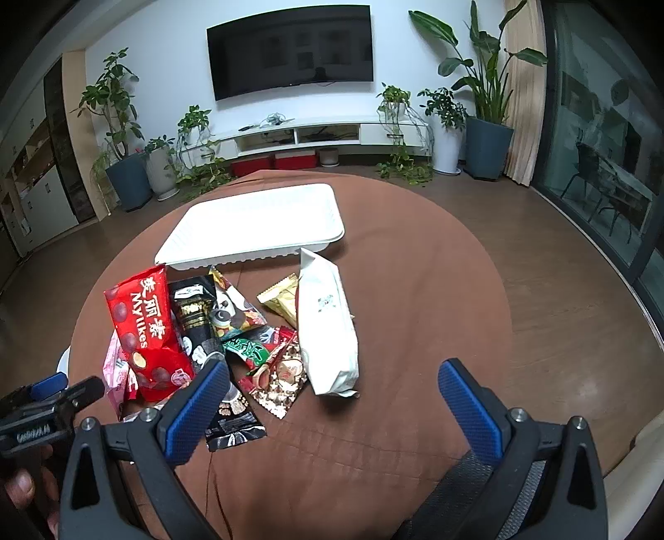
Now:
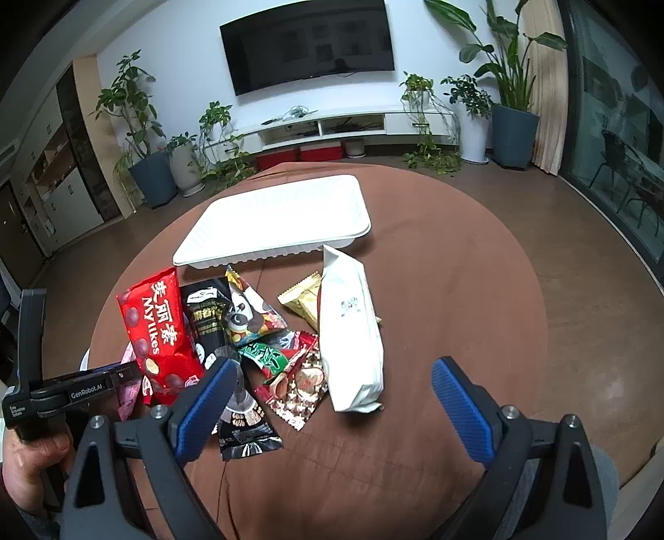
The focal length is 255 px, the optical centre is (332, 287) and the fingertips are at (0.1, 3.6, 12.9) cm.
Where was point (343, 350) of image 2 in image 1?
[321, 342]
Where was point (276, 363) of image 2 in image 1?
[258, 355]
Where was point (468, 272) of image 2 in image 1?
[435, 276]
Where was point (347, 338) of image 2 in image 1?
[325, 331]
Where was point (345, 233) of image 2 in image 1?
[320, 238]
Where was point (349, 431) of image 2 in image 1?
[328, 418]
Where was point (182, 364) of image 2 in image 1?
[169, 358]
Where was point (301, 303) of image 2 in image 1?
[279, 302]
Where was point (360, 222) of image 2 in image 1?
[334, 228]
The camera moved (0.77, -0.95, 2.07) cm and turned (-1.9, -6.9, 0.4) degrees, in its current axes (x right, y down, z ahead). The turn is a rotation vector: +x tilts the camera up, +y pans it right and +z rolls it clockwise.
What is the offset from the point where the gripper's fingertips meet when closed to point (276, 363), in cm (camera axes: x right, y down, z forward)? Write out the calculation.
Match in image 1: (258, 355)
Lens distortion: small
Corrected for the turn = (258, 355) rotated by (1.9, 6.9, -0.4) degrees = (291, 345)
Parallax in y = 345 - 363 = -18 px
Pixels from centre = 345 - 287 = 58 px
Depth = (focal length * move down - pixels from centre * move ahead) / parallax = (255 * (-0.95) - 58 * 2.07) / (-18) = (-242.25 - 120.06) / (-18) = -362.31 / (-18) = 20.1 cm
Right of the camera: about -4.6 cm
Down from the camera: about 6.2 cm
Offset = (right, down, depth) - fingertips = (-4.6, 6.2, 20.1) - (0.1, 3.6, 12.9) = (-4.7, 2.6, 7.2) cm
Between the fingers? no
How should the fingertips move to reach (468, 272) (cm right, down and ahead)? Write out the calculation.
Match in image 1: (435, 276)
Lens distortion: too large to triangulate
Depth: about 27.9 cm
Right of the camera: about 16.6 cm
Down from the camera: about -1.9 cm
Offset = (right, down, depth) - fingertips = (16.6, -1.9, 27.9) - (0.1, 3.6, 12.9) = (16.5, -5.5, 15.0) cm
Between the fingers? no
